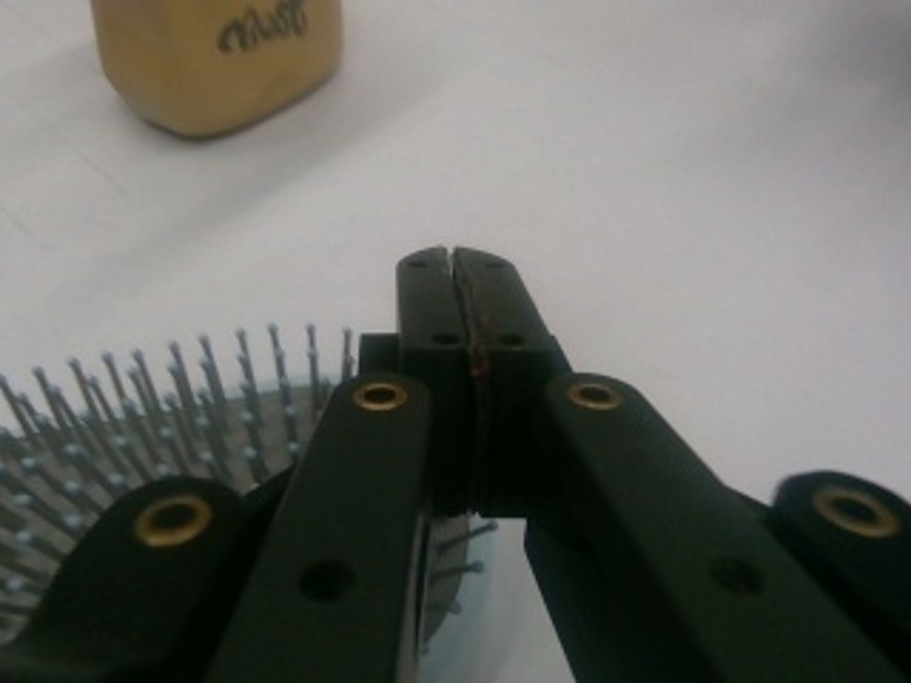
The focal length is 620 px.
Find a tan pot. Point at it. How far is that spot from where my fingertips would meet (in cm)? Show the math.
Where the fingertips would meet: pixel (446, 315), depth ≈ 10.8 cm
Tan pot: pixel (212, 55), depth ≈ 18.6 cm
Forward = object depth - fingertip depth = 18.6 - 10.8 = 7.8 cm
Right of the fingertips ≈ -6.7 cm
Down from the fingertips ≈ -8.2 cm
Distance = √(forward² + right² + down²) = √(7.8² + (-6.7)² + (-8.2)²) = 13.2 cm
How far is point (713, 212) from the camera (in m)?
0.187
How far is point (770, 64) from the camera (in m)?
0.232
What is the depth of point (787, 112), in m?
0.215
